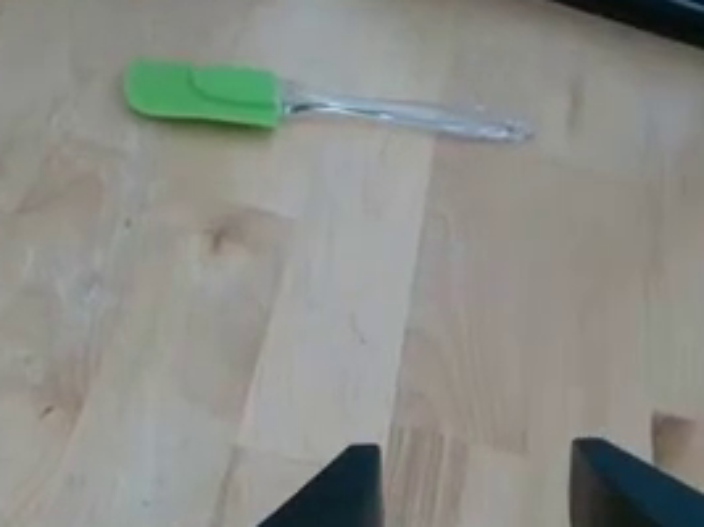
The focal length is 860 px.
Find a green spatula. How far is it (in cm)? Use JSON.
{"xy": [175, 90], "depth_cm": 34.0}
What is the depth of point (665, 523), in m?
0.08
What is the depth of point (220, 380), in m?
0.27
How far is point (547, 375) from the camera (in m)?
0.31
